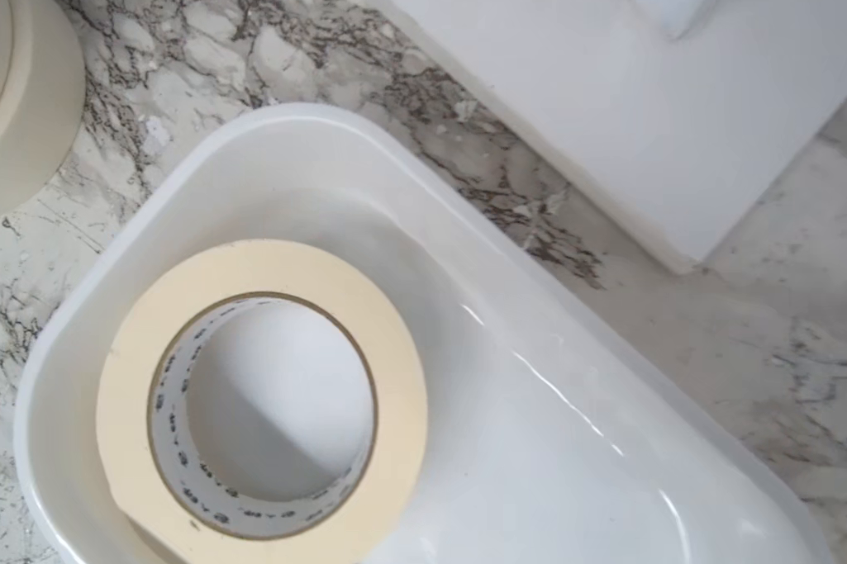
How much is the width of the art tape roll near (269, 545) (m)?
0.108
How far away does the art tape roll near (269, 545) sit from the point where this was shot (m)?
0.178
